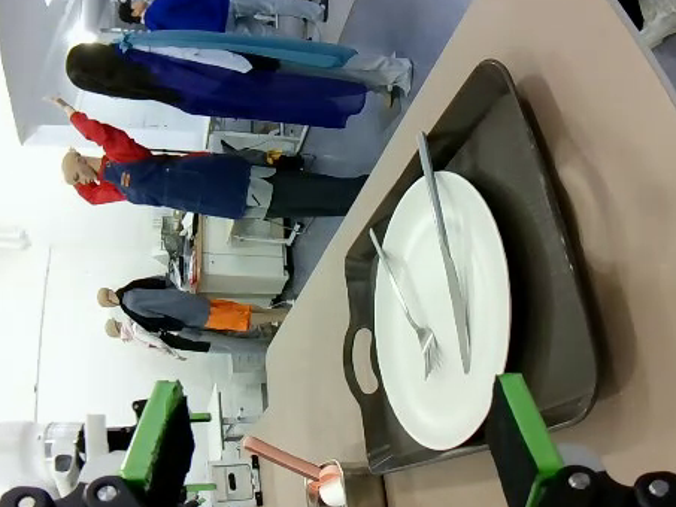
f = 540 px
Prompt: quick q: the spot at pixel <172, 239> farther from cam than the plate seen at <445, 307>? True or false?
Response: True.

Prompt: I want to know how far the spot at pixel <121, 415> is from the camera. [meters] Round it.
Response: 4.57 m.

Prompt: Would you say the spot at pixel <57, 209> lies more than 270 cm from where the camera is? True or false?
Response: True.

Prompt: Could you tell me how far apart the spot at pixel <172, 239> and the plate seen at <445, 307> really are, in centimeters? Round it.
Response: 460 cm.

